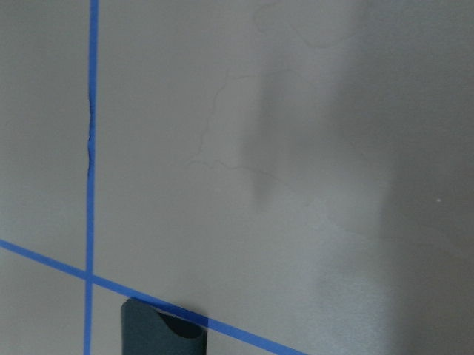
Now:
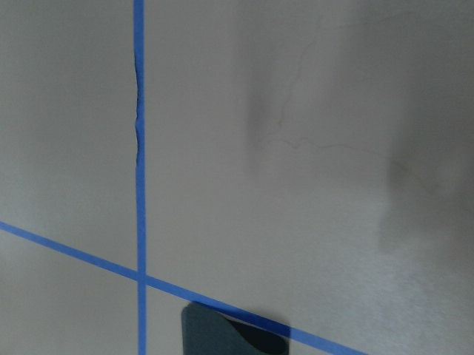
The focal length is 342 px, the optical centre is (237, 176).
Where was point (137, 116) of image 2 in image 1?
[89, 137]
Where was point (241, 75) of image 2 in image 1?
[171, 108]
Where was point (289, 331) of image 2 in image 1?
[207, 321]
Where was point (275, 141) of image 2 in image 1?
[196, 162]
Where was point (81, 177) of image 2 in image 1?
[41, 187]
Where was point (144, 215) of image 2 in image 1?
[93, 221]
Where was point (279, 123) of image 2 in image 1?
[199, 148]
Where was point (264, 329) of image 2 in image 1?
[188, 320]
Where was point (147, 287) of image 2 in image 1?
[94, 285]
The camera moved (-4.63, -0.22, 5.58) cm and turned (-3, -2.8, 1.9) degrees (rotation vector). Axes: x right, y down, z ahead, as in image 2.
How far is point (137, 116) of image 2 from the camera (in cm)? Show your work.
In image 1: (89, 137)
Lens distortion: small
Without the rotation = (89, 137) rotated by (3, 2.8, -1.9) degrees = (106, 124)
Disparity in x = 106 - 137 = -31 px
Pixels from centre = 106 - 237 = -131 px
Depth = (focal length * move right - pixels from centre * move ahead) / disparity = (342 * (-4.63) - (-131) * 5.58) / (-31) = (-1583.46 - (-730.98)) / (-31) = -852.48 / (-31) = 27.5 cm
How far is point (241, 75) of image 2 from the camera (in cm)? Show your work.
In image 1: (171, 108)
Lens distortion: small
Without the rotation = (171, 108) rotated by (3, 2.8, -1.9) degrees = (185, 92)
Disparity in x = 185 - 241 = -56 px
Pixels from centre = 185 - 237 = -52 px
Depth = (focal length * move right - pixels from centre * move ahead) / disparity = (342 * (-4.63) - (-52) * 5.58) / (-56) = (-1583.46 - (-290.16)) / (-56) = -1293.3 / (-56) = 23.1 cm
